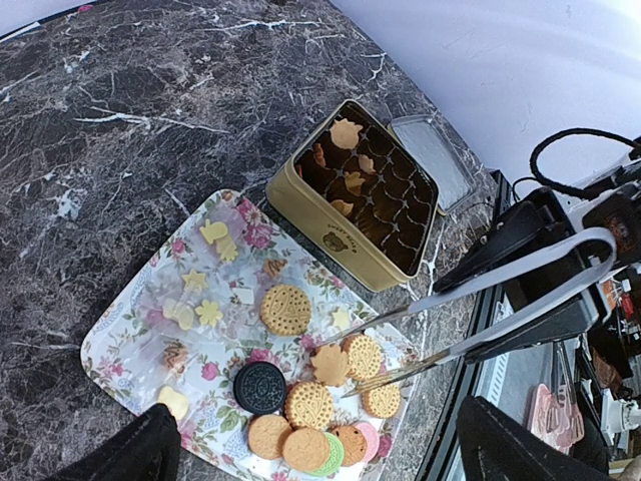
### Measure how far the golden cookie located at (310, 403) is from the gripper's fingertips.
21.4cm

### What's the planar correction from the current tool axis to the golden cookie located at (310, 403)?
0.4cm left and 16.1cm down

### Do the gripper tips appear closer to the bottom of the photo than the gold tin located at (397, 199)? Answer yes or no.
Yes

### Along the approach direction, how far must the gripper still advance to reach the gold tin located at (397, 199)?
32.8cm

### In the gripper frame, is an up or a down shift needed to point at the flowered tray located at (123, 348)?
Down

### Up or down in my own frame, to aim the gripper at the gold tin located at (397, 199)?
Down

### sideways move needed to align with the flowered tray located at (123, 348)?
14.8cm left

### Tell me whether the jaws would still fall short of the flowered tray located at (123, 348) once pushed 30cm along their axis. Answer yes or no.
No

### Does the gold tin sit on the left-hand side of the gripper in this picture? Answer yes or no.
No

